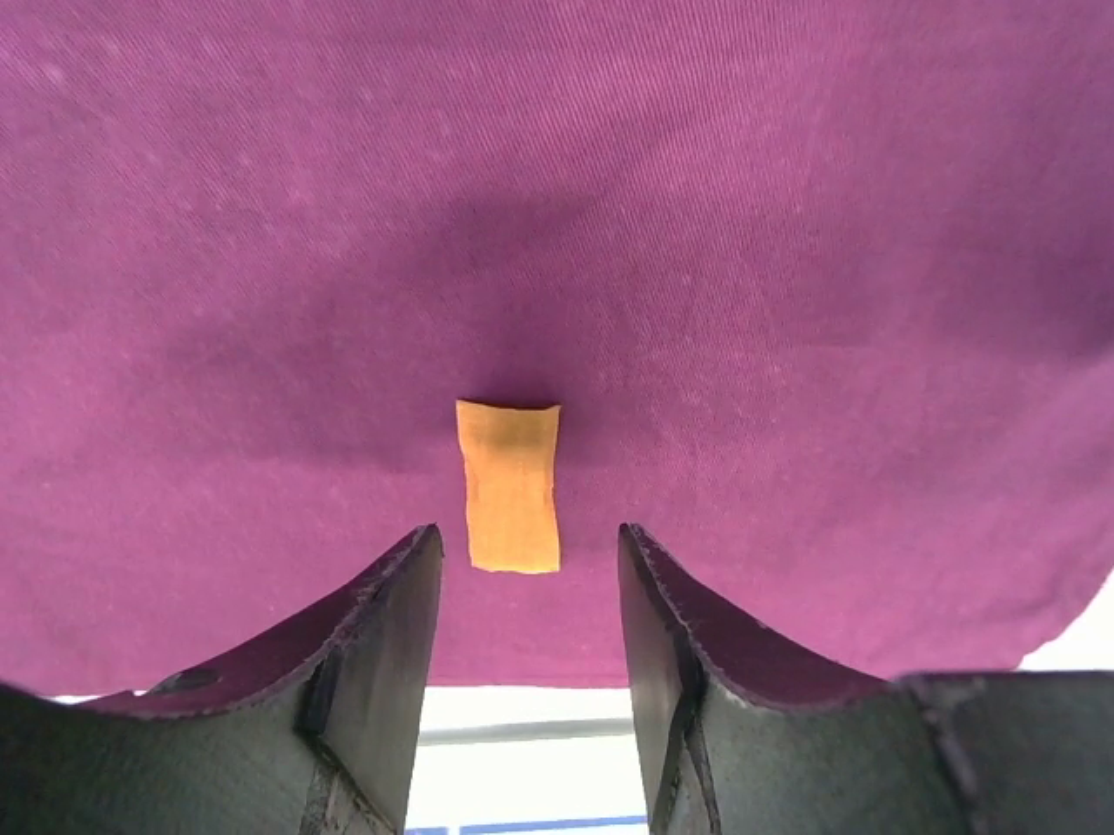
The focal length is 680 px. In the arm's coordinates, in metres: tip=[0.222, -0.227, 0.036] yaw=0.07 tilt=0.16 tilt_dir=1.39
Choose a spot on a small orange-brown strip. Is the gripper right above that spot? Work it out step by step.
Small orange-brown strip: pixel (509, 444)
Going straight down, the gripper lands at: (530, 472)
Offset right in the image ~ -0.005 m
Offset up in the image ~ 0.009 m
Image right, in the arm's axes = (cos(yaw), sin(yaw)) = (cos(0.07), sin(0.07)) = (0.998, 0.070)
Image up, in the arm's axes = (-sin(yaw), cos(yaw)) = (-0.070, 0.998)
Move = offset right * image right + offset up * image up = -0.005 * (0.998, 0.070) + 0.009 * (-0.070, 0.998) = (-0.006, 0.009) m
New position = tip + move = (0.222, -0.227) + (-0.006, 0.009) = (0.216, -0.218) m
Length of the move = sqrt((-0.006)**2 + 0.009**2) = 0.011 m
Lined up (within 0.02 m)? 0.011 < 0.02, so yes
